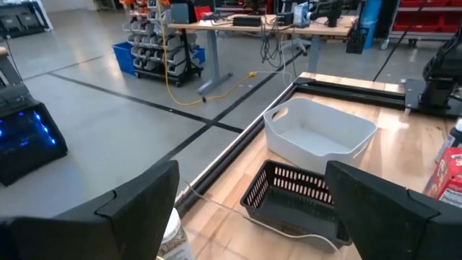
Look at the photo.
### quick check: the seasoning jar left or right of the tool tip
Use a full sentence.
Compared with the jaws, the seasoning jar is off to the left.

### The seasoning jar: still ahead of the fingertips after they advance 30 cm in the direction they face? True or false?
False

